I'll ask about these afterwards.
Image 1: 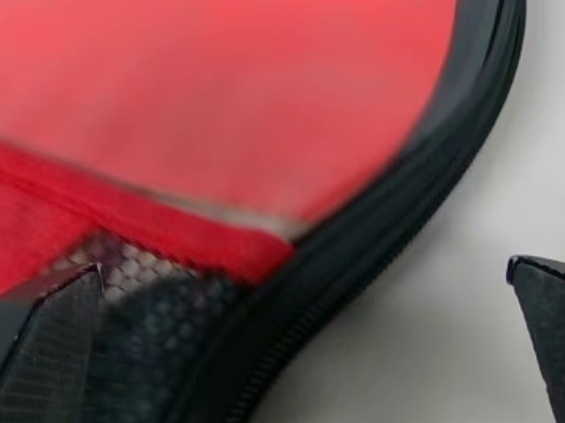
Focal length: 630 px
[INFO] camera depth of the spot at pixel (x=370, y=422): 133mm
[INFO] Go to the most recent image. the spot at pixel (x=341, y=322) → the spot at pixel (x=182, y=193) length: 48mm
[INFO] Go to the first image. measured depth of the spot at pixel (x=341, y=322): 142mm
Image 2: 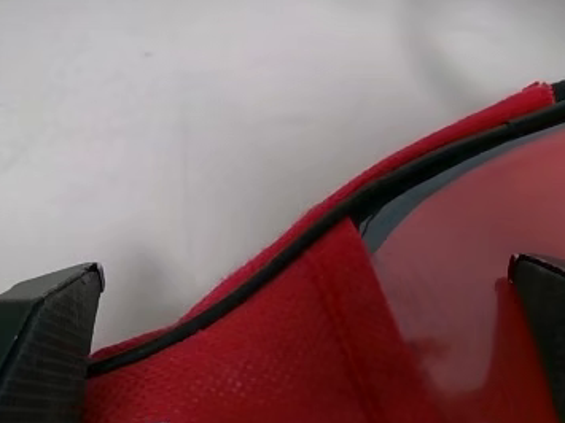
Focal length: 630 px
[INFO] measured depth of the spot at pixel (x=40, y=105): 145mm
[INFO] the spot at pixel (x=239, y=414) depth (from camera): 88mm
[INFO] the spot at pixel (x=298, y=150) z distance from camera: 141mm
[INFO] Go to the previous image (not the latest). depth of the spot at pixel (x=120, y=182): 156mm
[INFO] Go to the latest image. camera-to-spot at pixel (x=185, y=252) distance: 125mm
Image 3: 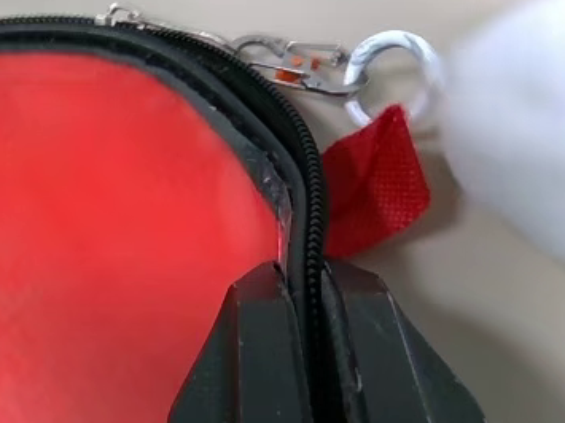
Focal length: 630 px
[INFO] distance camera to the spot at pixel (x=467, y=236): 122mm
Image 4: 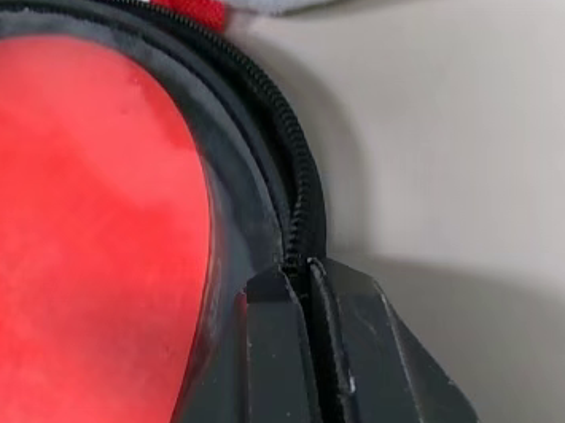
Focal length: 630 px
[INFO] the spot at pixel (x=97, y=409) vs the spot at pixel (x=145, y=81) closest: The spot at pixel (x=97, y=409)
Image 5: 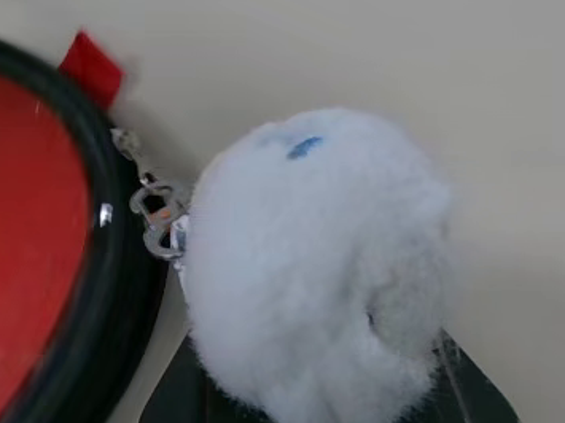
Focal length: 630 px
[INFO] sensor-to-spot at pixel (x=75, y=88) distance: 199mm
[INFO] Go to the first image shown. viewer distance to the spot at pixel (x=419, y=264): 146mm
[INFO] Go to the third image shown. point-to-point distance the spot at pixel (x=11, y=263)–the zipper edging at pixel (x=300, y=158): 54mm
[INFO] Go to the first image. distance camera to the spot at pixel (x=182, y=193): 151mm
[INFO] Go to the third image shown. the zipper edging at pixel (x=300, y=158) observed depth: 105mm
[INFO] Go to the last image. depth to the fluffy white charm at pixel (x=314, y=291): 61mm
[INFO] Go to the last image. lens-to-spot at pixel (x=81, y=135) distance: 191mm
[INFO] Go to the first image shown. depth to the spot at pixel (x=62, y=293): 83mm
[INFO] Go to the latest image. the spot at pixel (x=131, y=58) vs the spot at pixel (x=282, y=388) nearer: The spot at pixel (x=282, y=388)
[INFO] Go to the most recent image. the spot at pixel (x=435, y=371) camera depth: 70mm
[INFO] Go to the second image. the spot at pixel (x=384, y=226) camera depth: 107mm
